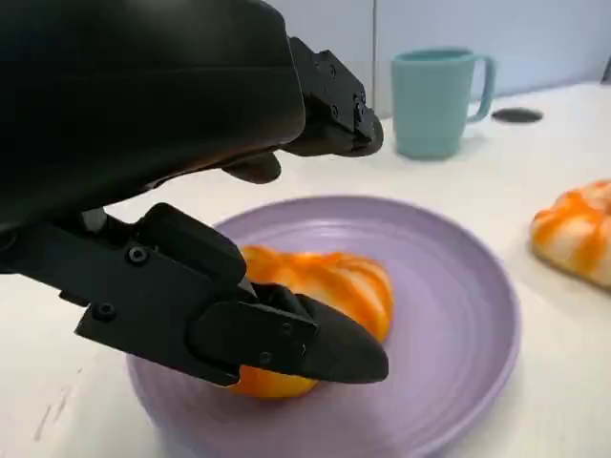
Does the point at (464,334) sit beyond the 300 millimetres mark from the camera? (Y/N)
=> N
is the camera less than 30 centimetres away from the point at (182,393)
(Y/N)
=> Y
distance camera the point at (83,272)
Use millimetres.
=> Estimated at 80 millimetres.
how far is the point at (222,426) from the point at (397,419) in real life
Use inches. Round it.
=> They're about 3 inches apart.
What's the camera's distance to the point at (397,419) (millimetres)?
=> Its depth is about 160 millimetres.
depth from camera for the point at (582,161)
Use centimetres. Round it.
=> I'd say 36 centimetres.
